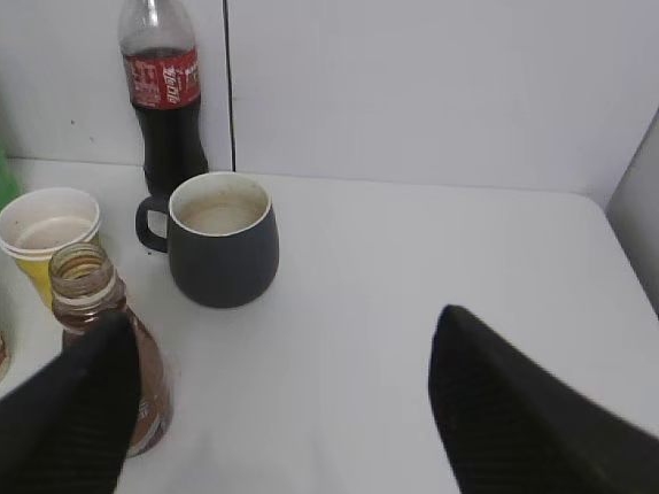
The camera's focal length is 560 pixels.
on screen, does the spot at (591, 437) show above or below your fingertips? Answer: Below.
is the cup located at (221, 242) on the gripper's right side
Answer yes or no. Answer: No.
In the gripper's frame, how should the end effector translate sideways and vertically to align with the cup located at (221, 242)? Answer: 4.3 cm to the left; 9.5 cm down.
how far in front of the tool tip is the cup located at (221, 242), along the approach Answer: 26.2 cm.
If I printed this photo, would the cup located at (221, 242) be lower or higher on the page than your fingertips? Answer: Higher.
